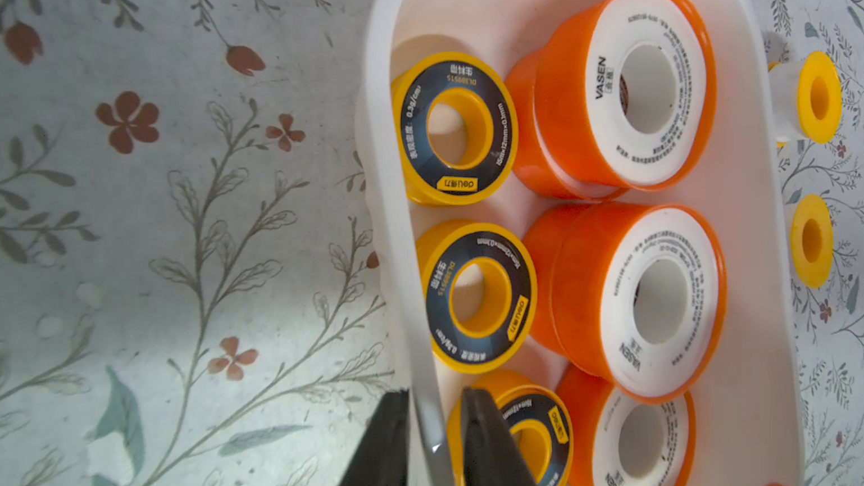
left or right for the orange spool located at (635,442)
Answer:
right
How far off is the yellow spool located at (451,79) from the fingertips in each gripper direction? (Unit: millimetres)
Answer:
right 2 mm, up 61 mm and forward 82 mm
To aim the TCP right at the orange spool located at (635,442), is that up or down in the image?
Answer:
down
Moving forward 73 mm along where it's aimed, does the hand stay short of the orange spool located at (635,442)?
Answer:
no
